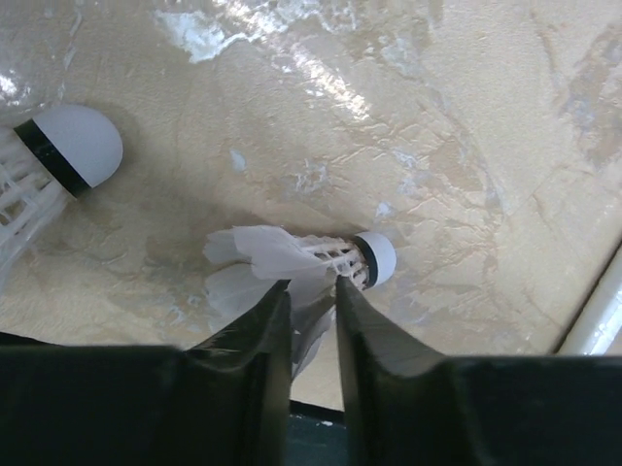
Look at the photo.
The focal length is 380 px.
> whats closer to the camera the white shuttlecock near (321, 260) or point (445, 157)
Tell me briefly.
The white shuttlecock near (321, 260), I think.
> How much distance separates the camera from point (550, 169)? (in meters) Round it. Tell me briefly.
0.22 m or so.
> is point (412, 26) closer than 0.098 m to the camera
nope
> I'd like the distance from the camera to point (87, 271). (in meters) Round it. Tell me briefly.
About 0.16 m from the camera.
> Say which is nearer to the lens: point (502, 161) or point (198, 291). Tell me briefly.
Point (198, 291) is nearer the lens.
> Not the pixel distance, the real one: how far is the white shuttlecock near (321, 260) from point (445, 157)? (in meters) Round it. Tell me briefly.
Somewhere around 0.09 m.
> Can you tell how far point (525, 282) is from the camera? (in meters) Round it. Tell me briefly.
Roughly 0.25 m from the viewpoint.
